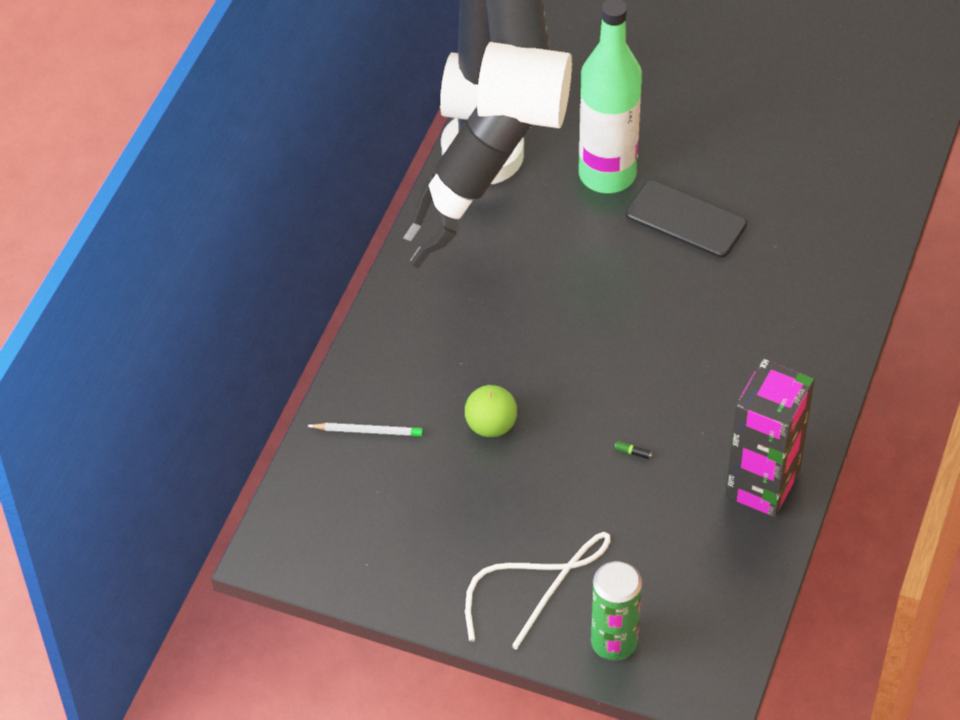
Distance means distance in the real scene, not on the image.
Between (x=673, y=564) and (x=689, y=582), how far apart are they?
3.0cm

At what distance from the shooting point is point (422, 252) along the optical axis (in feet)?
9.086

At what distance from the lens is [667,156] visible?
10.633ft

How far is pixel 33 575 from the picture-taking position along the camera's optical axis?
2.991 m

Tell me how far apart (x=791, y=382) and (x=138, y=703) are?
1.177 meters

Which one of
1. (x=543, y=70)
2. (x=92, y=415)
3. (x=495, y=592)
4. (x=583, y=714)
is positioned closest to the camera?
(x=543, y=70)

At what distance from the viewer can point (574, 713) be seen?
3446 millimetres

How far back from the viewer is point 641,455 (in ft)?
9.647

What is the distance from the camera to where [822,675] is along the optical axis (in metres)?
3.477

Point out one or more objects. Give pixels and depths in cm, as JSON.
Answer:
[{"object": "pencil", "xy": [369, 429], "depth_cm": 296.7}]

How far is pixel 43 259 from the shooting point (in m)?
3.965

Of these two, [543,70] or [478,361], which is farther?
[478,361]

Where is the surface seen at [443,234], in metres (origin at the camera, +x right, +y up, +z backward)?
(-0.041, 0.141, -2.733)

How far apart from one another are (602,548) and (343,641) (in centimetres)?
76.6

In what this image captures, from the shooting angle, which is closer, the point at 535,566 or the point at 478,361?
the point at 535,566

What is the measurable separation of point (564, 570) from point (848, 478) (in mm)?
957

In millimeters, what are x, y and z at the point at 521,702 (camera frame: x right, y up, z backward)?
(59, -486, -3457)

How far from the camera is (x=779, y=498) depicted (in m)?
2.869
